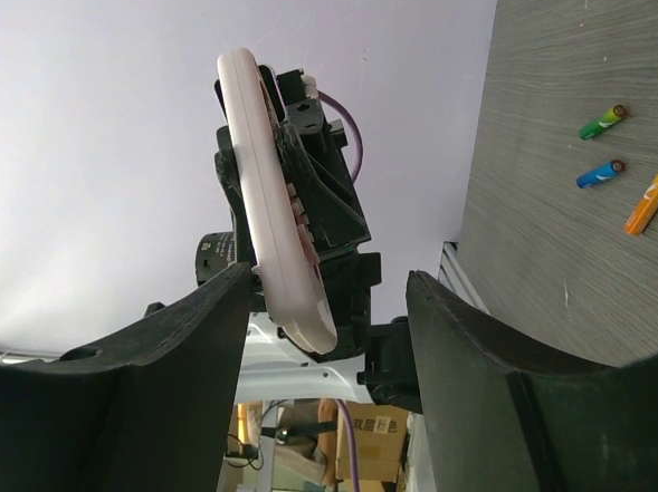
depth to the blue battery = 0.30 m
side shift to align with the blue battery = 0.19 m to the right
